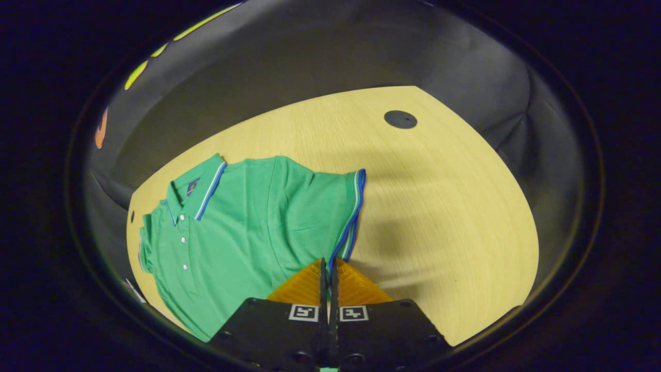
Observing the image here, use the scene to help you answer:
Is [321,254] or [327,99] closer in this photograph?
[321,254]

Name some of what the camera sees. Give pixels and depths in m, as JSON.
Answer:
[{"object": "shirt", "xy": [242, 217], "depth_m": 0.176}, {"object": "table", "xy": [439, 206], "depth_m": 0.157}]

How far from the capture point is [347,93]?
0.293 m

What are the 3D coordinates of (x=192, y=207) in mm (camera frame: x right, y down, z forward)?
(-216, 30, 186)

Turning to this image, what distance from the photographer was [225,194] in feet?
0.650

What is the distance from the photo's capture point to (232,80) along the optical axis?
18.5 centimetres

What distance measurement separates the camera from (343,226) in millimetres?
158

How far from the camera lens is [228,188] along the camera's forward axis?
0.663 feet

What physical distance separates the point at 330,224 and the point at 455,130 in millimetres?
272

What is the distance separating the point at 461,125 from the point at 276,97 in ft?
1.195

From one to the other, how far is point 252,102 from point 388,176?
29.9 centimetres

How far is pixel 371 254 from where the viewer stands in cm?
14.5

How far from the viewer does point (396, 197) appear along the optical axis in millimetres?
170

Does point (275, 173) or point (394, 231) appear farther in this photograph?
point (275, 173)

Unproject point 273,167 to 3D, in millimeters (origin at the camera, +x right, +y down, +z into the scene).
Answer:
(-78, -35, 208)

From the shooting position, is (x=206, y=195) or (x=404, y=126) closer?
(x=206, y=195)

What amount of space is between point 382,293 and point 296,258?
0.095m

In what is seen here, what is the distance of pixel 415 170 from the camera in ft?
0.602
